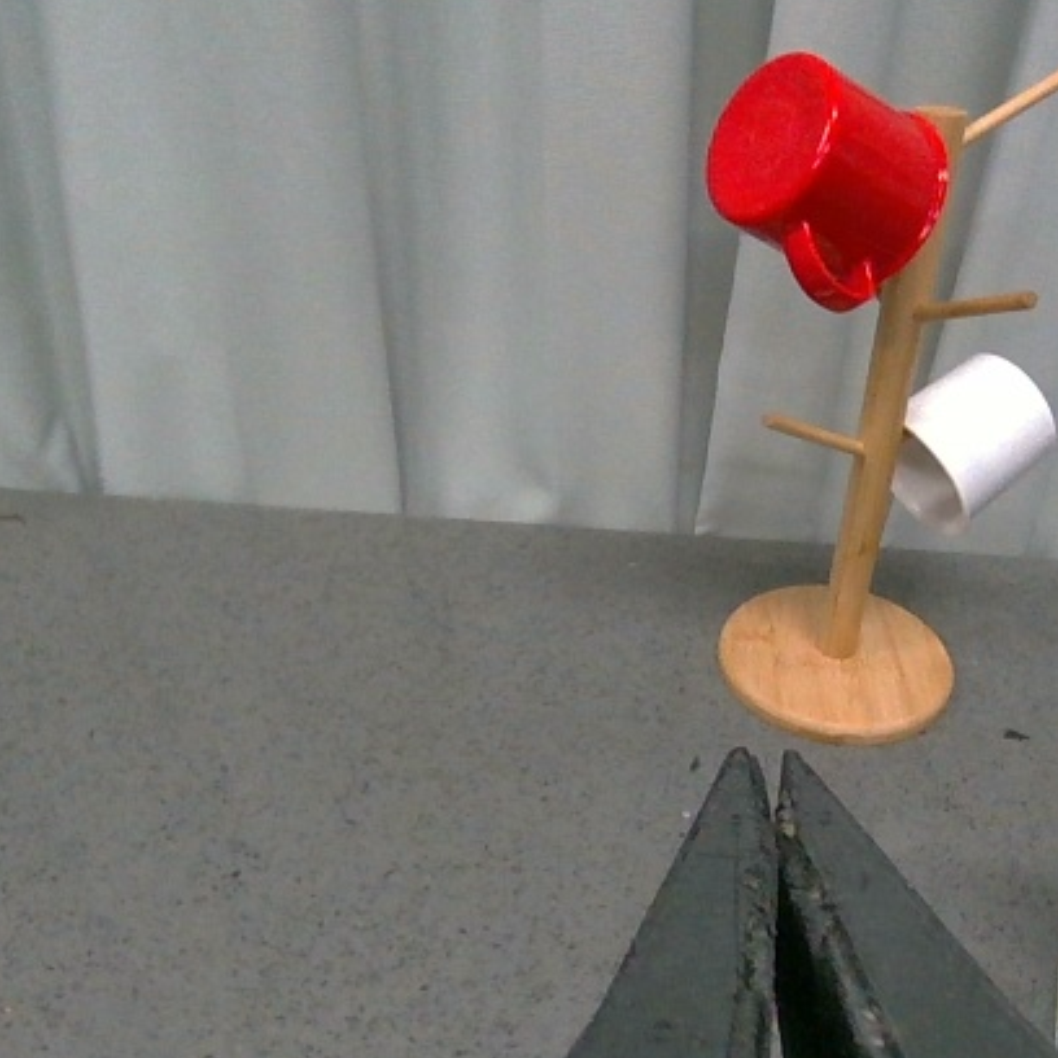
**Can you estimate how wide the cup at pixel column 831, row 175 actually is? (Unit: cm)**
9.1 cm

